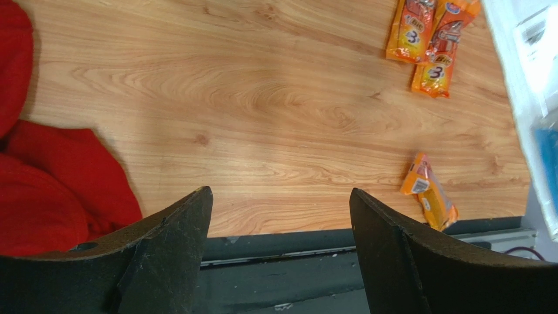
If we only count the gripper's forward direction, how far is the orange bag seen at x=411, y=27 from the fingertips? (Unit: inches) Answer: That'd be 13.2 inches.
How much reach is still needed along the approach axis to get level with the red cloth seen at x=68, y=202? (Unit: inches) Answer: Still 1.6 inches.
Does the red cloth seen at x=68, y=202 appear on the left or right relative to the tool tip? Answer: It's left for the red cloth seen at x=68, y=202.
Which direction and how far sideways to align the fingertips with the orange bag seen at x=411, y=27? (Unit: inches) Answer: About 7.4 inches to the right.
